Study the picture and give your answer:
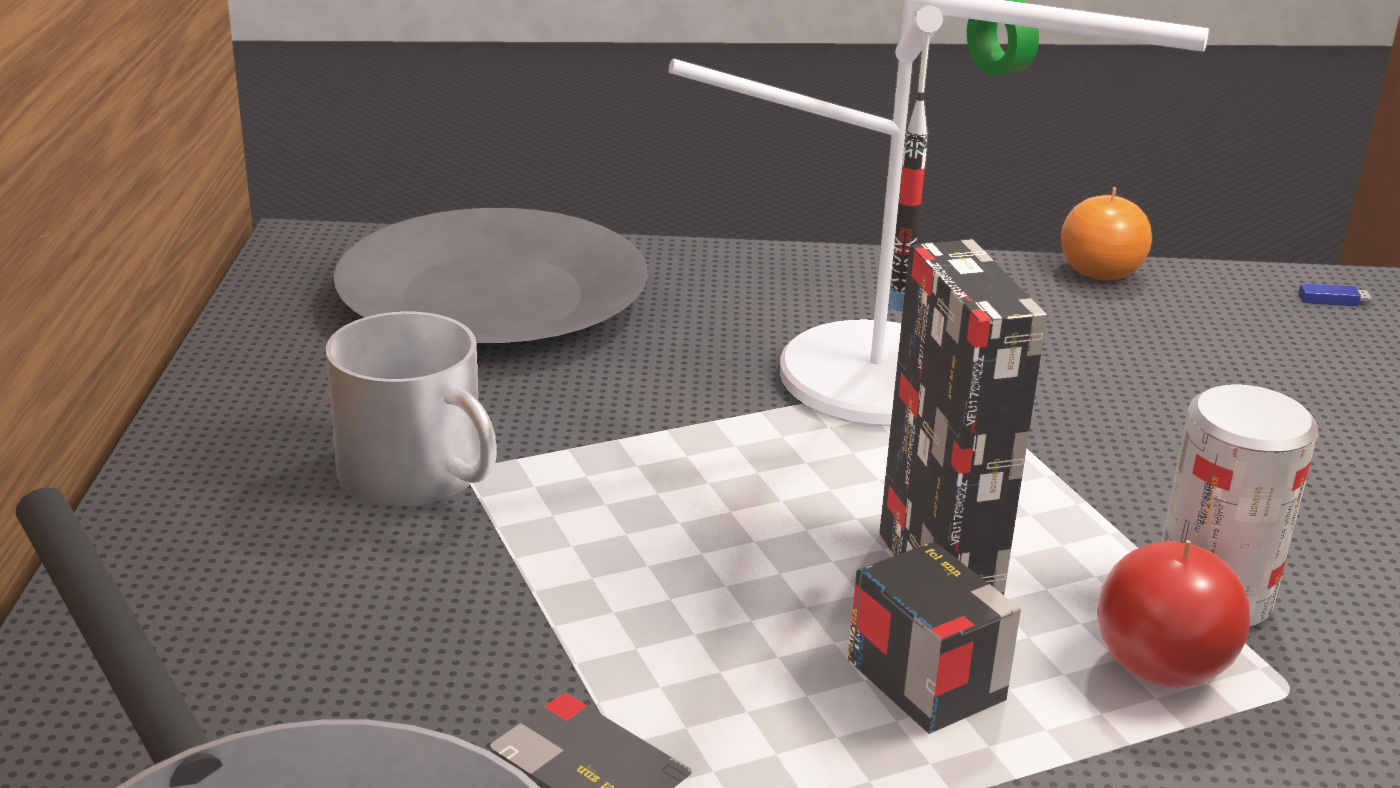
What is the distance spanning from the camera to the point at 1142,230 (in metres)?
1.27

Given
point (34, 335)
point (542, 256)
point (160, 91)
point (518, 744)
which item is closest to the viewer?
point (518, 744)

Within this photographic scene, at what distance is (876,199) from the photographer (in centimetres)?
340.3

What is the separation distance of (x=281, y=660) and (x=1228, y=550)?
1.642 ft

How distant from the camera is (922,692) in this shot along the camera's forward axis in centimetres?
83.0

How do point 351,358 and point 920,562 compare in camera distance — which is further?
point 351,358

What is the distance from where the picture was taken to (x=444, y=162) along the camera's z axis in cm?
349.7

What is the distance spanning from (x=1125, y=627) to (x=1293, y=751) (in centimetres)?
10.1

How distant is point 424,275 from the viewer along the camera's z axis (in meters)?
1.26

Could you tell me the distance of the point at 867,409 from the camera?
42.87 inches

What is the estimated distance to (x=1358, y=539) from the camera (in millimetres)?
1000

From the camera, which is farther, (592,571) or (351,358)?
(351,358)

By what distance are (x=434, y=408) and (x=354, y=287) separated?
0.27 meters

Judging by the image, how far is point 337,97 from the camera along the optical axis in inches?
150.06

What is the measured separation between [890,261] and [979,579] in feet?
1.02

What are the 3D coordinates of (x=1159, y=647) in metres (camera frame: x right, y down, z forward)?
(0.230, 0.127, 0.837)

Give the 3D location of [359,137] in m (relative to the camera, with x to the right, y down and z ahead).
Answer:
(-0.732, -0.552, 3.603)
